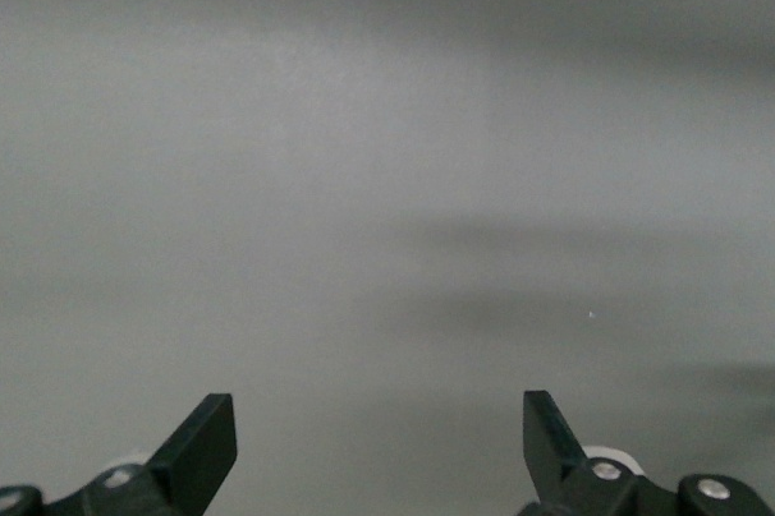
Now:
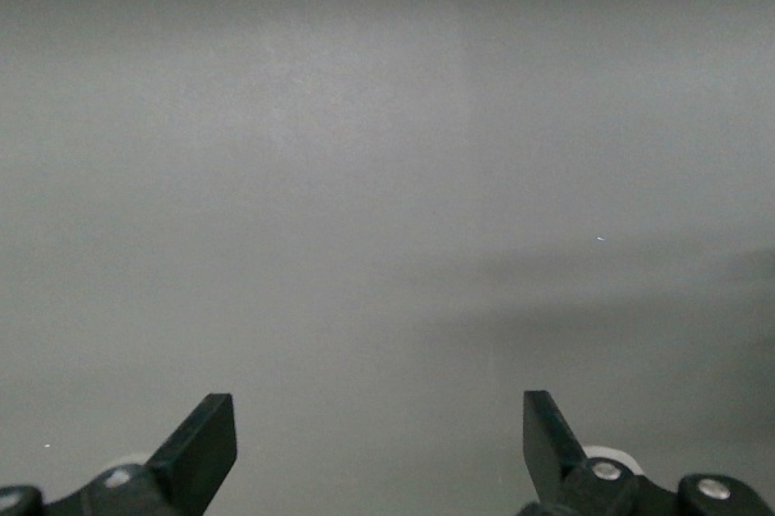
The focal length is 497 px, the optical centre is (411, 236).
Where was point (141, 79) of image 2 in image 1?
[132, 68]
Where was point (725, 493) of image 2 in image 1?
on the gripper
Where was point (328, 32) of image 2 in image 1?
[347, 54]
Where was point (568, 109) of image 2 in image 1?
[586, 179]
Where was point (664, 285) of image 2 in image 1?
[647, 369]
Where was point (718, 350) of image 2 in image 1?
[687, 439]
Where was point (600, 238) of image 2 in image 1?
[593, 314]
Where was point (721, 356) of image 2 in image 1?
[689, 446]
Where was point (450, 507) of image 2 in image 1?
out of view
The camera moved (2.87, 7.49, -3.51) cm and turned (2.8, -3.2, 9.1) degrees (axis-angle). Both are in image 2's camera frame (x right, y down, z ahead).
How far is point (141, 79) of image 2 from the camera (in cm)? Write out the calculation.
Same point in image 1: (132, 68)
Lens distortion: small
With the camera's turn undone = (132, 68) rotated by (-2.8, 3.2, -9.1) degrees = (151, 141)
Parallax in y = 141 - 79 = 62 px
Pixels from centre = 141 - 236 = -95 px
Depth = (focal length * move down - pixels from centre * move ahead) / parallax = (497 * 7.49 - (-95) * (-3.51)) / 62 = (3722.53 - 333.45) / 62 = 3389.08 / 62 = 54.7 cm
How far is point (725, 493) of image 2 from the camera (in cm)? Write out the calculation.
Same point in image 1: it moves with the camera, so can't triangulate
Depth ≈ 9.4 cm
